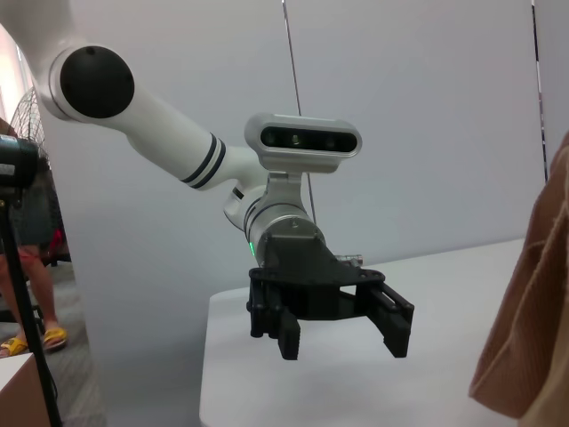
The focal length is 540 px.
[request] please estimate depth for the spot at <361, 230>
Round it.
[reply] Approximately 90 cm
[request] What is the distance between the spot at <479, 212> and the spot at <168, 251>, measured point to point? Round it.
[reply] Approximately 52 cm
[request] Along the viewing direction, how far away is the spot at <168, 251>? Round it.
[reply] Approximately 86 cm
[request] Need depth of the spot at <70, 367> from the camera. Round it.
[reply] Approximately 287 cm
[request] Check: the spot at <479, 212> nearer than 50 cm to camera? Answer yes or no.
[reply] No
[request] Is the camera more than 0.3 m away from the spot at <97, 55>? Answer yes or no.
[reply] Yes
